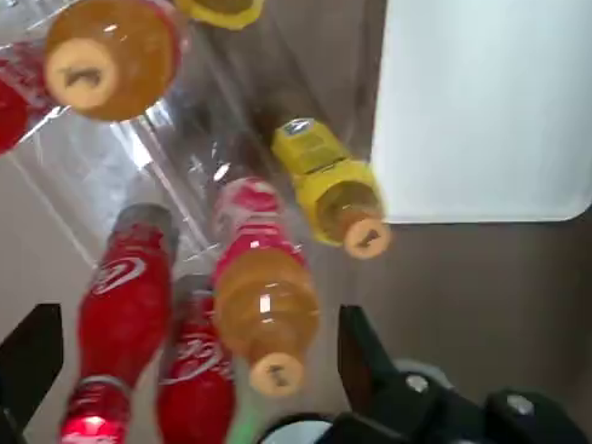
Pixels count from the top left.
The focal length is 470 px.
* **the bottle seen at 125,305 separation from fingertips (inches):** 4
